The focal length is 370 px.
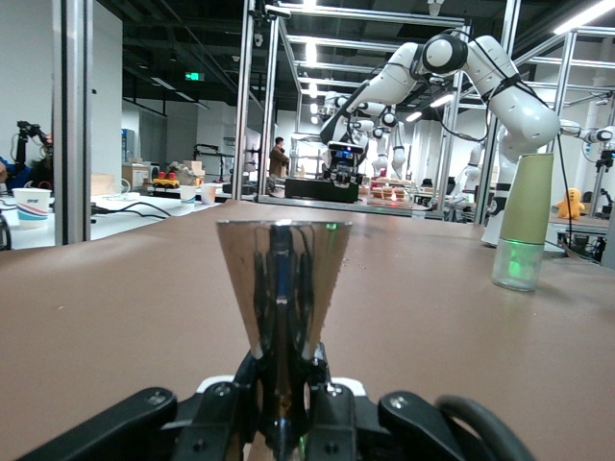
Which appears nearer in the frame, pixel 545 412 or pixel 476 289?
pixel 545 412

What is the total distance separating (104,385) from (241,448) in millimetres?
202

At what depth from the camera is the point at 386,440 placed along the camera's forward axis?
106mm

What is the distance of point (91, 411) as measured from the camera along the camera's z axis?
0.240m

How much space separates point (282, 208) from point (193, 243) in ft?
2.837

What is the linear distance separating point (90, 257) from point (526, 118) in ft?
3.534

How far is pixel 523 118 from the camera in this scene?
1.002m

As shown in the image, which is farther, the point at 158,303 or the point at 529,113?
the point at 529,113

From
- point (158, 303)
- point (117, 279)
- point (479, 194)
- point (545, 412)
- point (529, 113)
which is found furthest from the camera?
point (479, 194)

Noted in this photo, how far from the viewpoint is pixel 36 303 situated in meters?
0.405

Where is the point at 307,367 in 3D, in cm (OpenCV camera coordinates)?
(-0.1, 4.4, 12.2)

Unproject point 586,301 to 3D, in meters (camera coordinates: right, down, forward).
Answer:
(0.449, 0.108, 0.600)

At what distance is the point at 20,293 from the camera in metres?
0.425

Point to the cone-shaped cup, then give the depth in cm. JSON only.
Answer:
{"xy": [282, 279], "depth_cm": 10.9}

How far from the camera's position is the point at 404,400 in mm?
111

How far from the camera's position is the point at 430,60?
1.049 m

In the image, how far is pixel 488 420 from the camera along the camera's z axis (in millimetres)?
101

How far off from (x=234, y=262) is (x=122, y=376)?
0.234 meters
